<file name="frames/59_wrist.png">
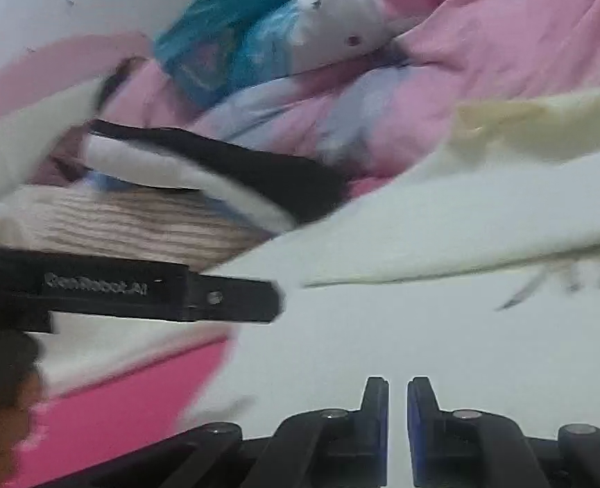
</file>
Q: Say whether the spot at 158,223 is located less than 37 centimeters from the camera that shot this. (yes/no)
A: no
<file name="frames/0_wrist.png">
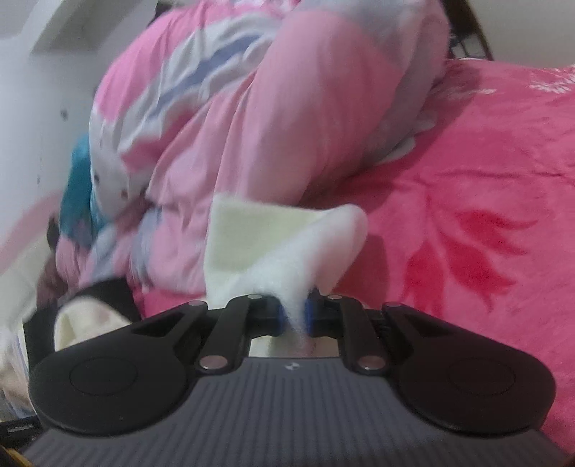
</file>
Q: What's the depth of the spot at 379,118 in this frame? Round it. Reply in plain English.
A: Around 27 centimeters.
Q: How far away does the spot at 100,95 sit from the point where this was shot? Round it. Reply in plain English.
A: The camera is 45 centimeters from the spot at 100,95.
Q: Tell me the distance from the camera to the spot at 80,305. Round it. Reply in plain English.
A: Its depth is about 35 centimeters.
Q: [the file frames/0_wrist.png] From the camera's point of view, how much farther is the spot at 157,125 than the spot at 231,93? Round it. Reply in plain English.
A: 6 centimeters, approximately.
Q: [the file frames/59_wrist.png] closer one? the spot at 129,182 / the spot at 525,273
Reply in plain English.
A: Looks like the spot at 525,273.
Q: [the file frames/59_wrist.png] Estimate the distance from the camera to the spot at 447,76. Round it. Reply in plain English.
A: 61 centimeters or so.
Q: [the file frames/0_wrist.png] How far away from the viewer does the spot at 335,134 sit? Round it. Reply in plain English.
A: Close to 25 centimeters.
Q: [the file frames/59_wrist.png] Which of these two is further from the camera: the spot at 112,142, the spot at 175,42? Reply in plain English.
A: I think the spot at 175,42.
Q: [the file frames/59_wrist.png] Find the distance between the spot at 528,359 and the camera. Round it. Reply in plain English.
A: That's 23 centimeters.
